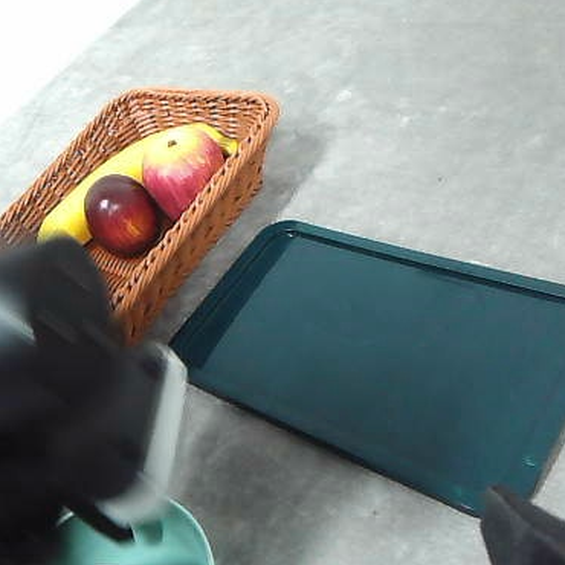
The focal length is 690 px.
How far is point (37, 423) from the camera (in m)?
0.212
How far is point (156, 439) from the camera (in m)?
0.234
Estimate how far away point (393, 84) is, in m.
0.636
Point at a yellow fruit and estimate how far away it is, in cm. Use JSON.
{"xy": [78, 211], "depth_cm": 58.3}
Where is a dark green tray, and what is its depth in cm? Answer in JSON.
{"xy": [400, 355], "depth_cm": 44.4}
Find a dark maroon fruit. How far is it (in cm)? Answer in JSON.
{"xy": [121, 213], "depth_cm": 54.9}
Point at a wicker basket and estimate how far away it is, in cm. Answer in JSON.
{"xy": [217, 202], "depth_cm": 54.0}
